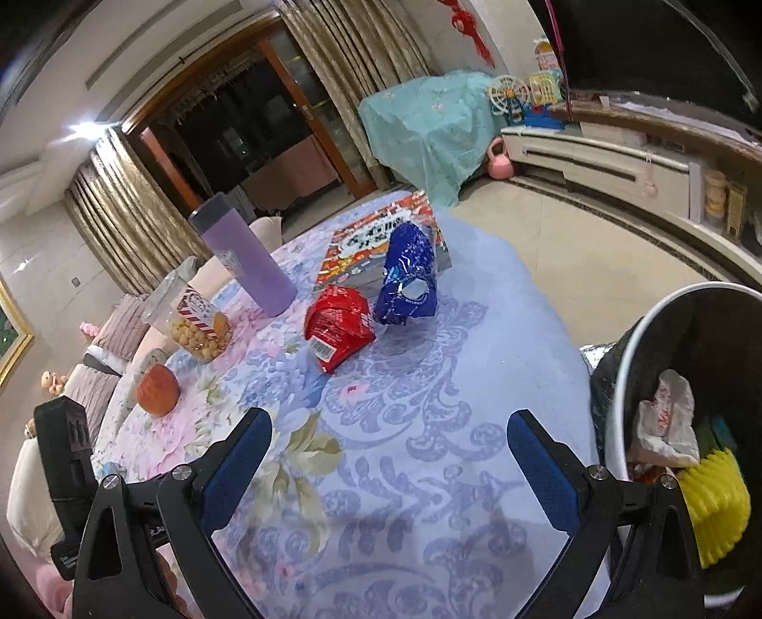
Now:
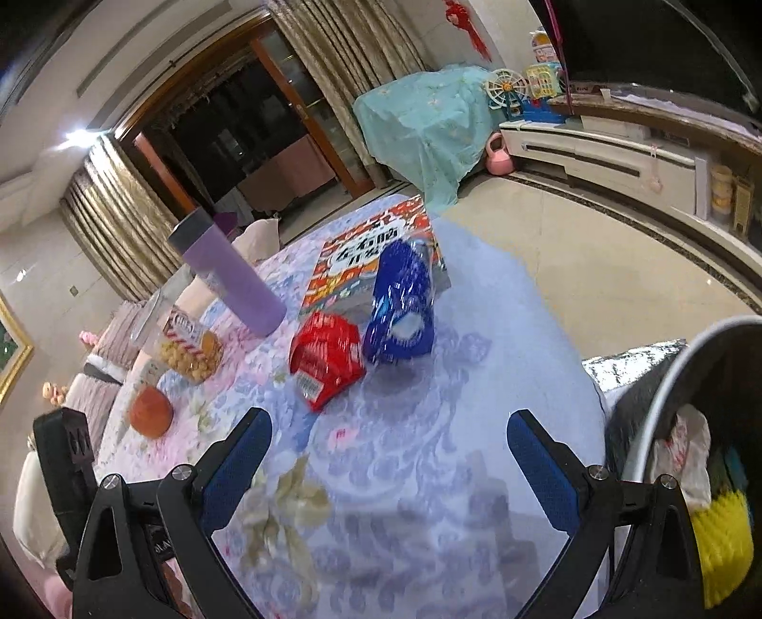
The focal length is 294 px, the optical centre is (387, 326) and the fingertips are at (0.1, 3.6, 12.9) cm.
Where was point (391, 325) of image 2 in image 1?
[401, 288]
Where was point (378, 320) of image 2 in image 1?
[389, 284]
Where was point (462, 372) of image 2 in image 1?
[462, 332]
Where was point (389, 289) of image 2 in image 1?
[398, 260]
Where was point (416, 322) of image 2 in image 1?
[423, 286]
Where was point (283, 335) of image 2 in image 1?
[295, 312]
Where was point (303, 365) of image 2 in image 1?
[317, 331]
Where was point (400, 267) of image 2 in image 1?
[408, 244]
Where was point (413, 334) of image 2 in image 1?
[419, 296]
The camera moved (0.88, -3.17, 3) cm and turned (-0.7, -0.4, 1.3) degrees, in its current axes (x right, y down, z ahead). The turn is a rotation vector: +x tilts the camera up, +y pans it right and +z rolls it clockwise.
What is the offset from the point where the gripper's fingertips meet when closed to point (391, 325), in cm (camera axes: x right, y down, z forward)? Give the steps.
Same point in image 1: (401, 288)
Lens distortion: small
Without the rotation = (401, 288) rotated by (0.7, 0.4, -1.3) degrees = (402, 284)
Shift in y = 284 - 325 = -41 px
Pixels from centre = 284 - 326 = -42 px
Depth = (focal length × move down - pixels from centre × move ahead) / shift = (294 × (-3.17) - (-42) × 3) / (-41) = (-931.98 - (-126)) / (-41) = -805.98 / (-41) = 19.7 cm
Right of the camera = (x - centre x) × depth / focal length = (391 - 387) × 19.7 / 294 = 0.3 cm
Down from the camera = (y - centre y) × depth / focal length = (325 - 326) × 19.7 / 294 = -0.1 cm
From the fingertips = (right, down, depth) - fingertips = (0.3, -0.1, 19.7) - (0.1, 3.6, 12.9) = (0.2, -3.7, 6.8) cm
Between the fingers? no
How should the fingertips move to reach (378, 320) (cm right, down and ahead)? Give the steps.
Same point in image 1: (389, 284)
Lens distortion: small
Without the rotation = (389, 284) rotated by (0.7, 0.4, -1.3) degrees = (390, 280)
Shift in y = 280 - 320 = -40 px
Pixels from centre = 280 - 326 = -46 px
Depth = (focal length × move down - pixels from centre × move ahead) / shift = (294 × (-3.17) - (-46) × 3) / (-40) = (-931.98 - (-138)) / (-40) = -793.98 / (-40) = 19.8 cm
Right of the camera = (x - centre x) × depth / focal length = (378 - 387) × 19.8 / 294 = -0.6 cm
Down from the camera = (y - centre y) × depth / focal length = (320 - 326) × 19.8 / 294 = -0.4 cm
From the fingertips = (right, down, depth) - fingertips = (-0.6, -0.4, 19.8) - (0.1, 3.6, 12.9) = (-0.7, -4.0, 6.9) cm
Between the fingers? no
